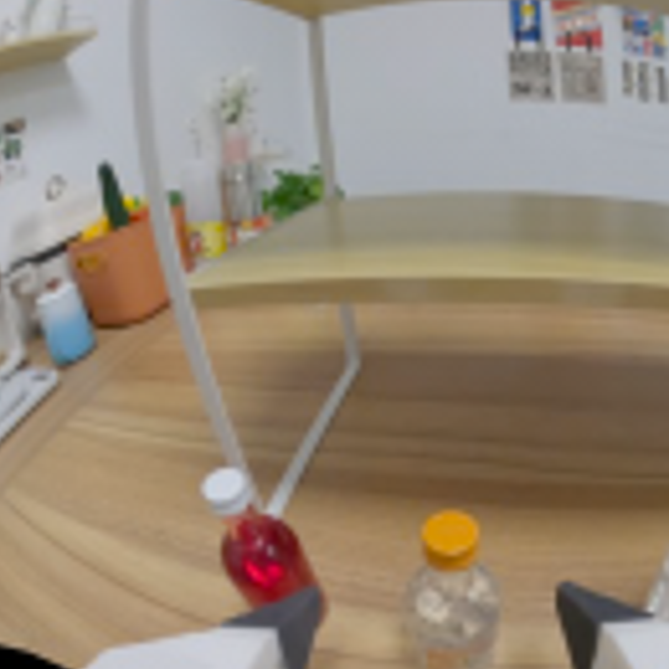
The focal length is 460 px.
> which is nearer, pixel x=156, y=388 or the wooden counter seen at x=522, y=419
Reply in plain English.
The wooden counter seen at x=522, y=419 sits closer.
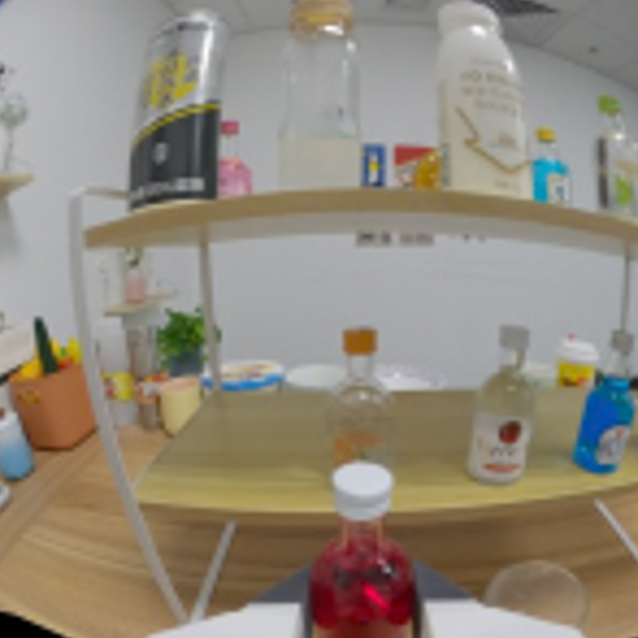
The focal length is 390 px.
> which is nearer, pixel x=227, y=501 or the white cap seen at x=362, y=492
Reply in plain English.
The white cap seen at x=362, y=492 sits closer.
